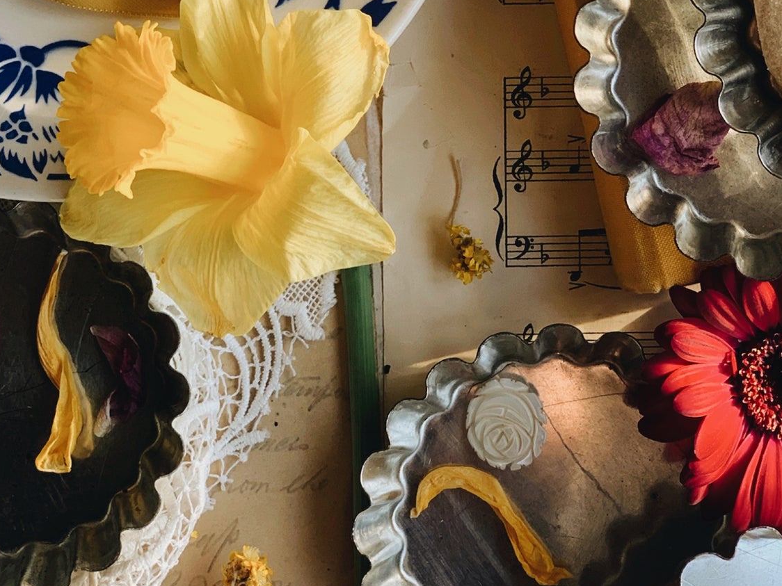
What distance is there between the white resin rose ornament at (506, 422) and the scalloped edge tin at (615, 121), in millimetres? Return JSON. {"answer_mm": 93}
What distance is there between point (117, 322) and point (48, 433), in millimetres? Return JSON. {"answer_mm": 36}
What distance is there between point (778, 254) and point (189, 151), in millimetres? Return JSON. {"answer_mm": 151}
From where the camera sits, does point (189, 151) lie nearer than the white resin rose ornament at (506, 422)? Return JSON. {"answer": true}
How far is the scalloped edge tin at (615, 121) from me, looking through this camera, in millimetres? Return JSON. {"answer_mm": 391}
Point (48, 433) is how far from the camera, in millimetres? Return JSON. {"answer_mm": 419}
Where along the depth axis is point (778, 254), counting from the camera, in millimetres? Return JSON. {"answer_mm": 387}
How far is point (117, 322) from me, looking through this camera, in millimetres? Return JSON. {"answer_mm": 419}
